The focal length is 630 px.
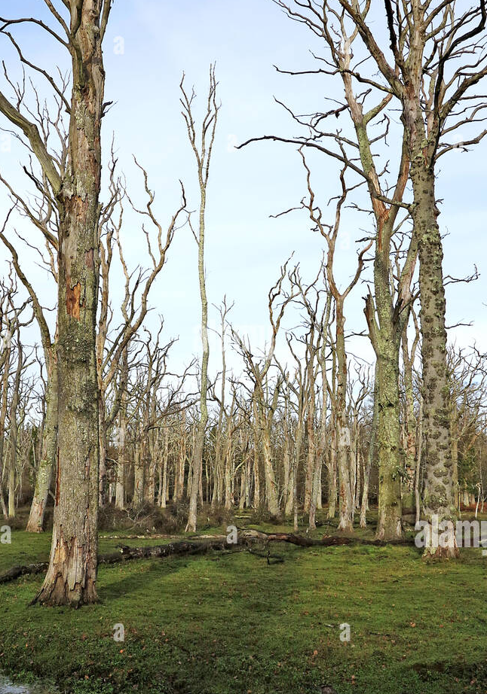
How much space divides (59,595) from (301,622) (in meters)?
3.50

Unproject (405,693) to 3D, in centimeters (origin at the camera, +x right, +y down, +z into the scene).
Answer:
(149, 321, 569)

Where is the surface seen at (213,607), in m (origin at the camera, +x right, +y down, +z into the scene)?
(-0.43, 3.78, 8.92)

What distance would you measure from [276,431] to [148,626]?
48317 mm

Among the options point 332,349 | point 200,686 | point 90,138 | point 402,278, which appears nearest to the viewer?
point 200,686

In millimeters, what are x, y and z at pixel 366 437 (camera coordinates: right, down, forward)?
(10089, 7492, 51393)

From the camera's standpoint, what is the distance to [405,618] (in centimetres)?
800

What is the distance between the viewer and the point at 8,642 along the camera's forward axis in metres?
7.49

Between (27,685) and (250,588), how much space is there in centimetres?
468

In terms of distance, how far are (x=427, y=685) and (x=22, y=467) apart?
41.0m

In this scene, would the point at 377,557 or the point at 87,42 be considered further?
the point at 377,557

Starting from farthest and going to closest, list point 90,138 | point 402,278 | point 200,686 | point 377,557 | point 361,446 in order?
point 361,446, point 402,278, point 377,557, point 90,138, point 200,686

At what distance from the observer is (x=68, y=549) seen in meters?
8.99

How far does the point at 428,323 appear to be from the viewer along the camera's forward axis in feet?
40.7

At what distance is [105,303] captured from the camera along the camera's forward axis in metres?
21.6

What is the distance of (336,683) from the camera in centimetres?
596

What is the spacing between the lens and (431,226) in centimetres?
1287

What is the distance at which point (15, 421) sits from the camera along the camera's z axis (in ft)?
107

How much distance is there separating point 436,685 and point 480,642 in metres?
1.36

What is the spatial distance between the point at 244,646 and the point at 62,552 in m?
3.33

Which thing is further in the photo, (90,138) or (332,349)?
(332,349)

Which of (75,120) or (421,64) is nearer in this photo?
(75,120)

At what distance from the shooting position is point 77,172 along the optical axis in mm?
9997
